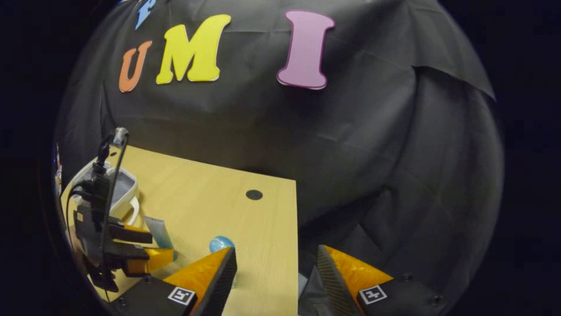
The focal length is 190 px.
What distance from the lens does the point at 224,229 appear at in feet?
1.519

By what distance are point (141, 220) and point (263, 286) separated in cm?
37.6

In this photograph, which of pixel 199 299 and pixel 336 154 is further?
pixel 336 154

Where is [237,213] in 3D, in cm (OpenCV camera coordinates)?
(-12.5, 18.1, 53.8)

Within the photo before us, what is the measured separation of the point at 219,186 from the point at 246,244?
0.282m

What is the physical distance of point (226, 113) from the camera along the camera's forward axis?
667mm

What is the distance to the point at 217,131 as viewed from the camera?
2.300ft

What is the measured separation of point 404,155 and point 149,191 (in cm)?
96.6

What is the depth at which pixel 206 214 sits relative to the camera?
501mm

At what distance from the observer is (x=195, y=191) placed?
586mm

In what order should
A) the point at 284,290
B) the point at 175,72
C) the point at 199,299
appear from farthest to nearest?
the point at 175,72, the point at 284,290, the point at 199,299

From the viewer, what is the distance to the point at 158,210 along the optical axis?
457mm

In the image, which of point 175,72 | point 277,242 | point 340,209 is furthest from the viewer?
point 340,209

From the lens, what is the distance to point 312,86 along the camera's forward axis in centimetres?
61.4

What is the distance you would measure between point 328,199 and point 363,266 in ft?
2.459

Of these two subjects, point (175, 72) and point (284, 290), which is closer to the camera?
point (284, 290)

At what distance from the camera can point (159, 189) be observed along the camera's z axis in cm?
55.0

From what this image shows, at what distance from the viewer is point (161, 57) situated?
579mm

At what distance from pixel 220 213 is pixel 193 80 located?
544 mm

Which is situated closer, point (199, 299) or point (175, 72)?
point (199, 299)

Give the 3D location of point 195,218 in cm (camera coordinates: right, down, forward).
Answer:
(-23.4, 18.2, 47.6)

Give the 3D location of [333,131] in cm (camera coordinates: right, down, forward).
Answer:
(19.1, -11.3, 68.6)

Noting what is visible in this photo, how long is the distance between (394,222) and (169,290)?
0.886 m
